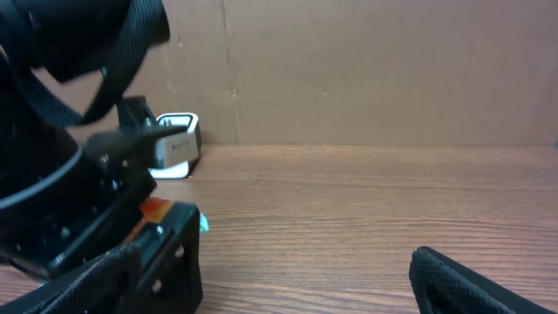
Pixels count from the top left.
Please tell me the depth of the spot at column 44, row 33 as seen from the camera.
112 millimeters.
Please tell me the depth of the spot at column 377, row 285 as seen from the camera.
295 millimeters.
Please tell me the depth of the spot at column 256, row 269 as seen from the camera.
322 millimeters.
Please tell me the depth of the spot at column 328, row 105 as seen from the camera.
588 millimeters.
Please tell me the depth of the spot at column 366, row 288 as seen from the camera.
292 millimeters.
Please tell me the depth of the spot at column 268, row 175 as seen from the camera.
513 millimeters.
